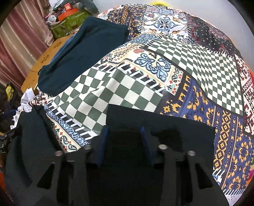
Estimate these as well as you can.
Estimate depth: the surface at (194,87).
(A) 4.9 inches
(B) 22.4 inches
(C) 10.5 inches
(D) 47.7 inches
(A)
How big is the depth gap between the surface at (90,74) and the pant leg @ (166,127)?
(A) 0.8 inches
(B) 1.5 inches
(B)
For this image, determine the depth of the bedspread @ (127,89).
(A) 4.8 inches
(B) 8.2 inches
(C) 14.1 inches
(A)
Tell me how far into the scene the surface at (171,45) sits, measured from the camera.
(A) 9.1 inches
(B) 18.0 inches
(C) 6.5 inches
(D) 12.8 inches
(C)
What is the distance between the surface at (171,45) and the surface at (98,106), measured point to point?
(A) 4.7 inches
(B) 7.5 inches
(B)
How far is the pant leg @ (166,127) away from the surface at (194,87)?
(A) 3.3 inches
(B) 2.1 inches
(A)
